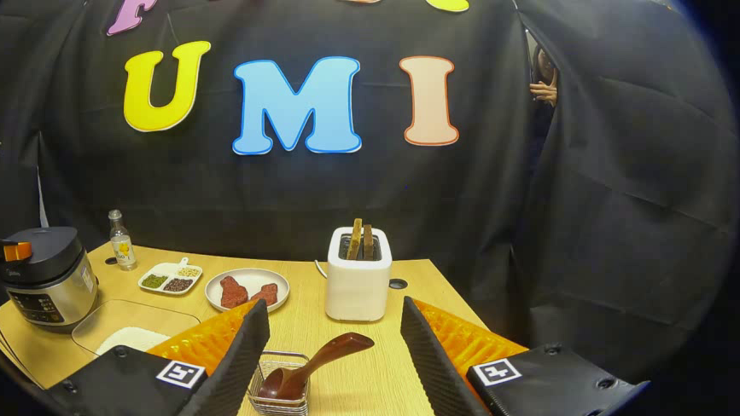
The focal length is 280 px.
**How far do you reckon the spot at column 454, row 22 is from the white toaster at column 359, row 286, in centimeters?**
96.7

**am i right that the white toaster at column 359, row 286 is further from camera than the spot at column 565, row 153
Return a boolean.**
False

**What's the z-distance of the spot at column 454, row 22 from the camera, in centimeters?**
70.3

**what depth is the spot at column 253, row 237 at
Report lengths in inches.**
31.4

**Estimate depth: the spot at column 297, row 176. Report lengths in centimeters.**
76.8

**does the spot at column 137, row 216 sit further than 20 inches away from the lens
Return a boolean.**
True

